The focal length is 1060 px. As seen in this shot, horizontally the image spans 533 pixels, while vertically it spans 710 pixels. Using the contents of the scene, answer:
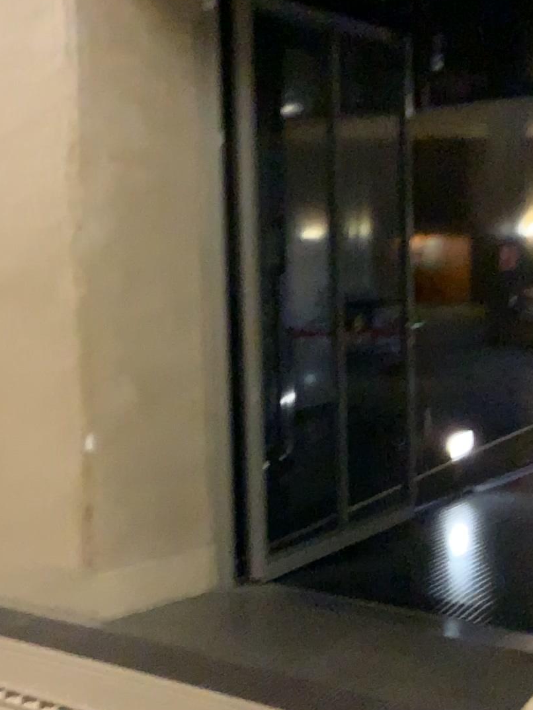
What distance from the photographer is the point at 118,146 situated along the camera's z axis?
410cm

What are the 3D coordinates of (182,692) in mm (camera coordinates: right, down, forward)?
(-270, 1090, 3446)

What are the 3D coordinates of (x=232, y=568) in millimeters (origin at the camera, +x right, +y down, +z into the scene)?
(-148, 929, 4633)

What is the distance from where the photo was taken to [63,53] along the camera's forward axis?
3960 millimetres

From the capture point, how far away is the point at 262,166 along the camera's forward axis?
4.53 meters

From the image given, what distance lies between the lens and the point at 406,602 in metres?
4.35

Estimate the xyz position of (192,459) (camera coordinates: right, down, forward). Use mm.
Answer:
(-311, 441, 4487)

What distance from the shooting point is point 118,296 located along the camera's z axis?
163 inches

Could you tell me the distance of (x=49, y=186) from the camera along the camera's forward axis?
13.3 feet

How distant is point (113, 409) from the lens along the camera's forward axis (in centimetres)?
418

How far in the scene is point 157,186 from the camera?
425cm

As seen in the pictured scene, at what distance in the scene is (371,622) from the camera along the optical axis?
410 cm
